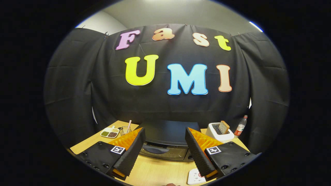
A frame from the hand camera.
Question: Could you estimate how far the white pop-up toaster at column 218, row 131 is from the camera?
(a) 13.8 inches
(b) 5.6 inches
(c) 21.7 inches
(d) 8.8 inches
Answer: a

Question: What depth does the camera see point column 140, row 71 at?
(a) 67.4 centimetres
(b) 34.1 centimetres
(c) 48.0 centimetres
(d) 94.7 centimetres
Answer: a

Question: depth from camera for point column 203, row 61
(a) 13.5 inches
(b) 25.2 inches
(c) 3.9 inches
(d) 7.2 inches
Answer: b

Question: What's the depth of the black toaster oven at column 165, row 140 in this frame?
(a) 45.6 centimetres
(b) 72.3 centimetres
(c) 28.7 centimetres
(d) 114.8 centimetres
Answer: c

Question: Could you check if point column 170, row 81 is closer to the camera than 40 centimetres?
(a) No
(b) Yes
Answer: a

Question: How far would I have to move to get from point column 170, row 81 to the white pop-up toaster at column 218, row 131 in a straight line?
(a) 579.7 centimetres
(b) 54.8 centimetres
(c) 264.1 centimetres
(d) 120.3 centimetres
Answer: b

